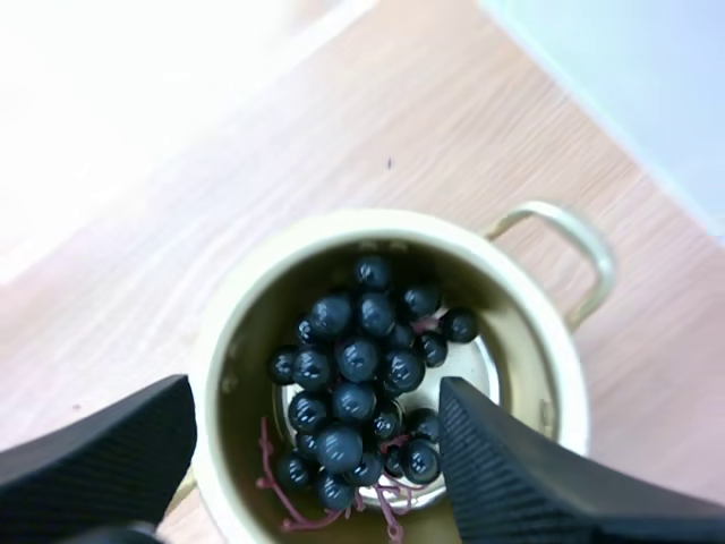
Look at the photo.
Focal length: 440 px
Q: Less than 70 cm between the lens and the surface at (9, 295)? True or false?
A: True
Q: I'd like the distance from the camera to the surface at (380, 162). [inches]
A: Approximately 11.0 in
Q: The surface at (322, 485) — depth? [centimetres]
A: Approximately 19.3 cm
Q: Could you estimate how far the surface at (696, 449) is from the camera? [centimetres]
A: Approximately 23.1 cm
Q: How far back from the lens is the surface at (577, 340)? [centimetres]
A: Approximately 24.8 cm
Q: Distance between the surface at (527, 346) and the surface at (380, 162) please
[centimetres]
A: Approximately 15.0 cm
